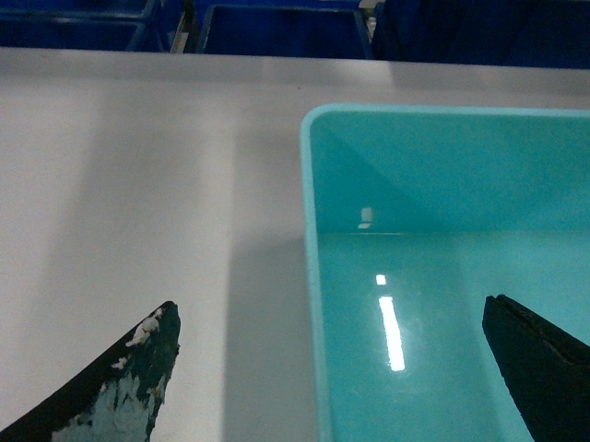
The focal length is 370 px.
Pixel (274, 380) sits 7.6 in from the camera.
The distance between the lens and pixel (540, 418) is 3.1 in.
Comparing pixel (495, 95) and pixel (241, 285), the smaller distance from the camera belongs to pixel (241, 285).
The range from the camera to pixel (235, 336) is 8.0 in.
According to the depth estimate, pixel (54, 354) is 7.6 in from the camera.
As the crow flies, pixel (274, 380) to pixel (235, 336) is 1.2 in.
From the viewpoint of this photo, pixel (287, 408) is 7.4 in away.
